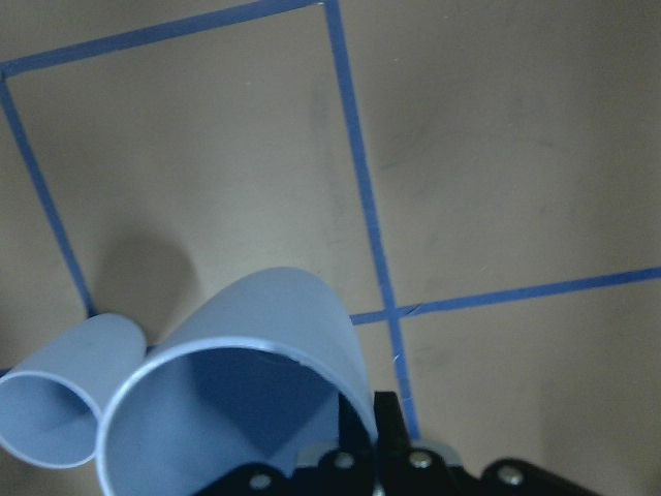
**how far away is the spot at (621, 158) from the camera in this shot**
332 millimeters

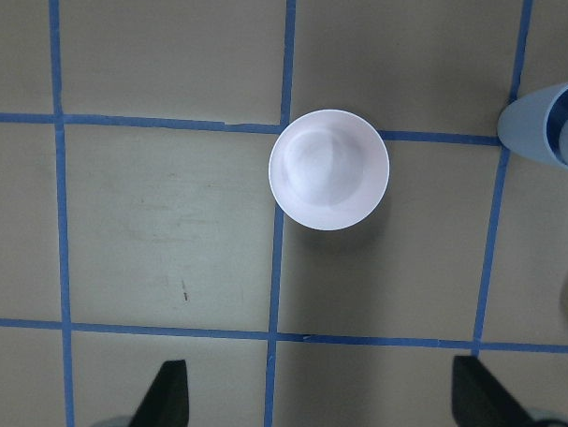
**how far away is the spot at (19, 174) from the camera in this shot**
473 millimeters

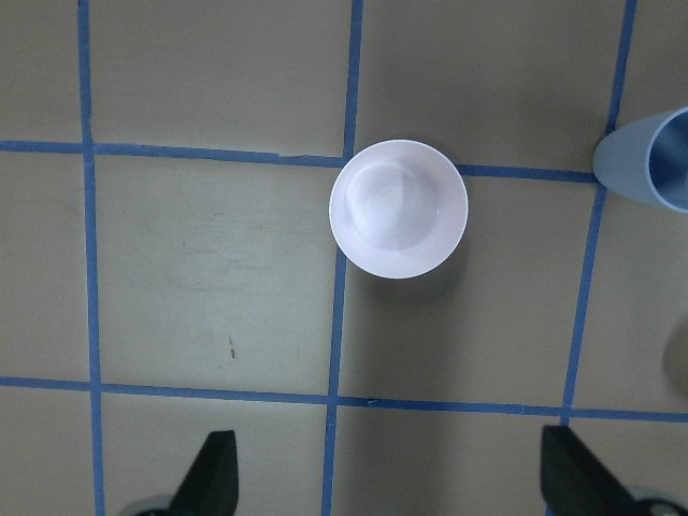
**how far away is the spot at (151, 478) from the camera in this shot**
524 millimeters

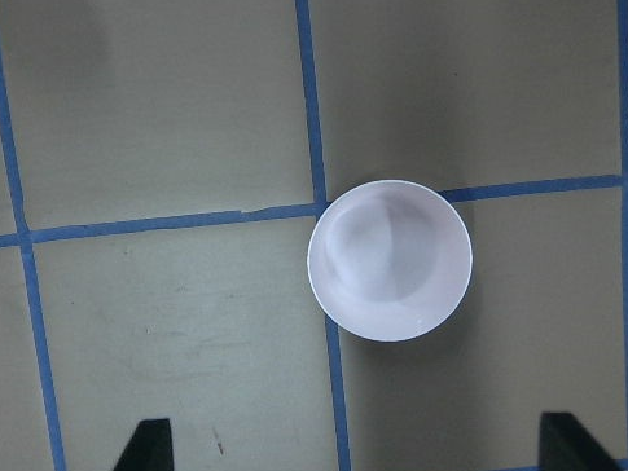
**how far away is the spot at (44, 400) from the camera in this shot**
497 millimeters

